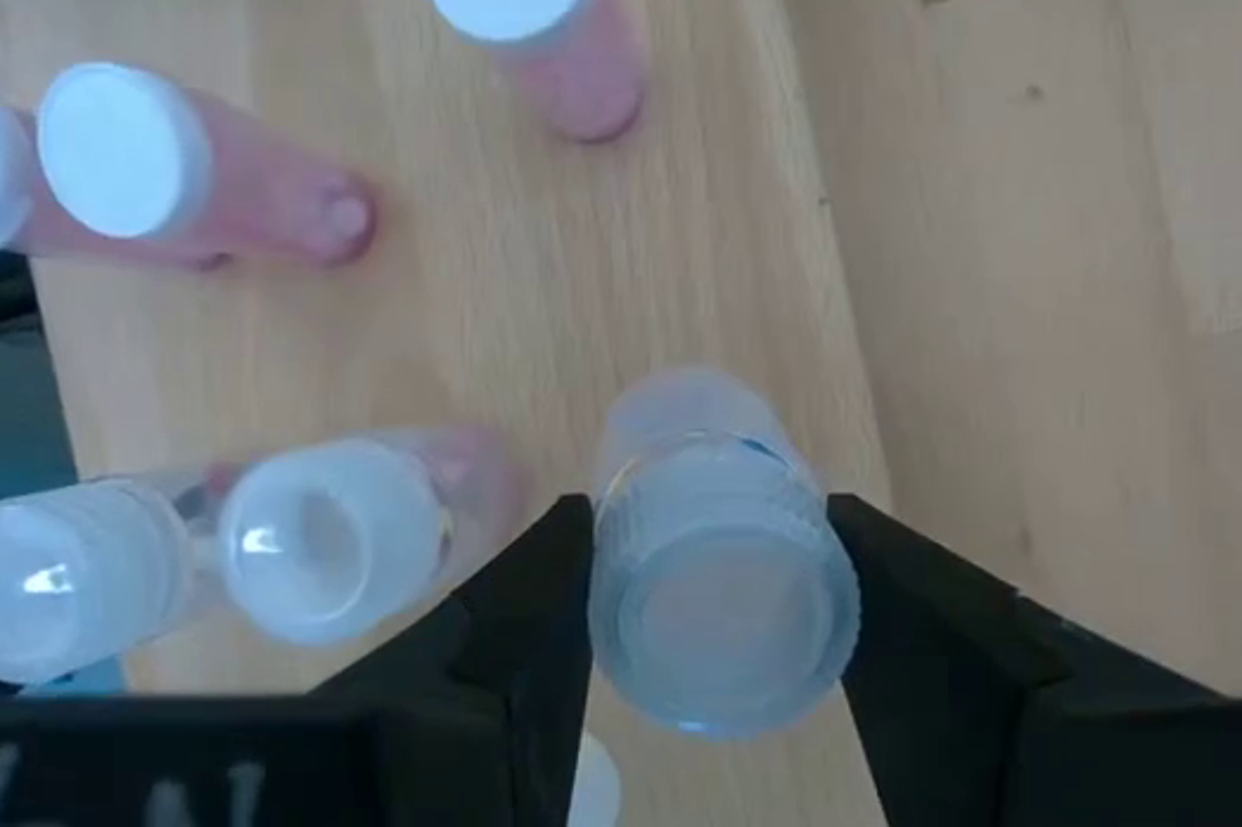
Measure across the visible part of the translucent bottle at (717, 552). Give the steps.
Real size ≈ 2.9 cm
Edge pixels: (596, 552), (844, 552)
Size in the image = 844 − 596 = 248 px
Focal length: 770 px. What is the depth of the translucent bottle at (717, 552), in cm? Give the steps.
Distance from the camera = focal length × real size ÷ size in the image = 770 × 2.9 ÷ 248 = 9.0 cm
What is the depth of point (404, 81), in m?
0.18
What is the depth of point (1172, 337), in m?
0.20
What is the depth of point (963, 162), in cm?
20.2
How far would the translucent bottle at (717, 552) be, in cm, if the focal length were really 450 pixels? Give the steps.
Distance from the camera = focal length × real size ÷ size in the image = 450 × 2.9 ÷ 248 = 5.3 cm
